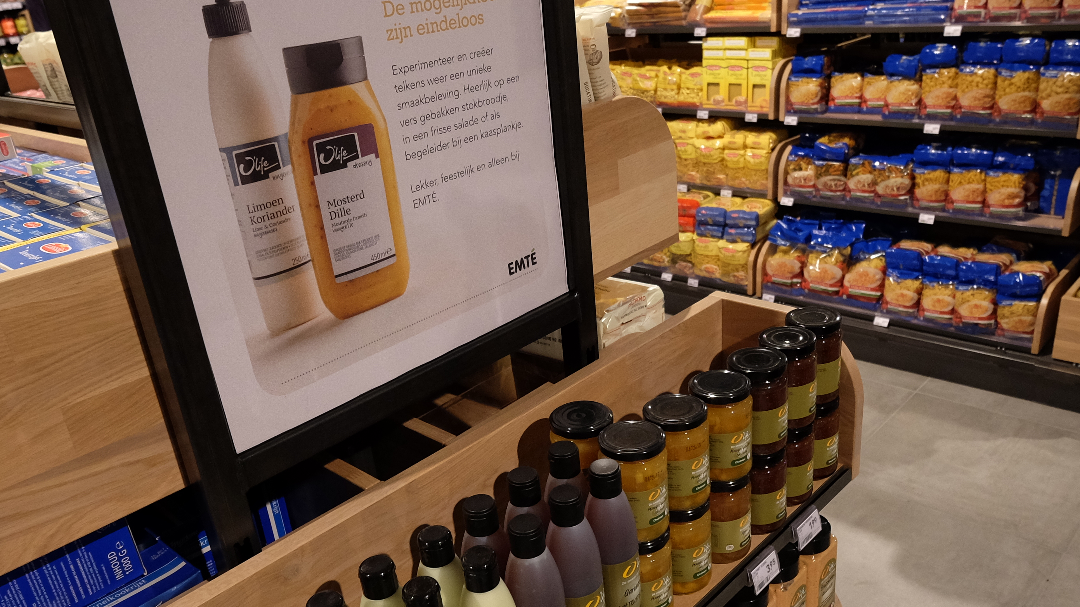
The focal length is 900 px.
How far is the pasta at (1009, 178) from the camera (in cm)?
280.9
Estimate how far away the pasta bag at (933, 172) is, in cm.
296.6
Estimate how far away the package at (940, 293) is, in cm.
294.4
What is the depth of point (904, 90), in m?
2.884
